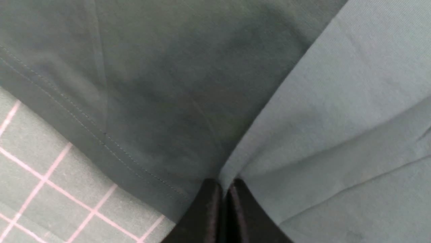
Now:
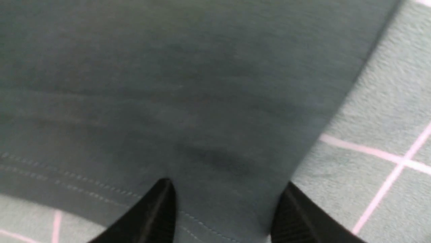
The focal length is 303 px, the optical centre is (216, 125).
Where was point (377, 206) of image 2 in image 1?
out of view
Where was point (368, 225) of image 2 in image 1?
out of view
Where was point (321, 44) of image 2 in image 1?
out of view
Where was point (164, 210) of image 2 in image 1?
on the gripper
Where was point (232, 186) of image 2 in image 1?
out of view
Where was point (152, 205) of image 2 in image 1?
on the gripper
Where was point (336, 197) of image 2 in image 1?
out of view
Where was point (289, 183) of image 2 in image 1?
on the gripper
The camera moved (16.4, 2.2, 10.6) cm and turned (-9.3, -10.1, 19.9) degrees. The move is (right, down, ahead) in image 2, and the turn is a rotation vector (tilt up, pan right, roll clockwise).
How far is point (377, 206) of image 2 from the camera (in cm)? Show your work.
Match in image 1: out of view, so can't triangulate
Depth ≈ 11.6 cm
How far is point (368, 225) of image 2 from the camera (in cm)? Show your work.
Match in image 1: out of view, so can't triangulate
Depth ≈ 12.1 cm
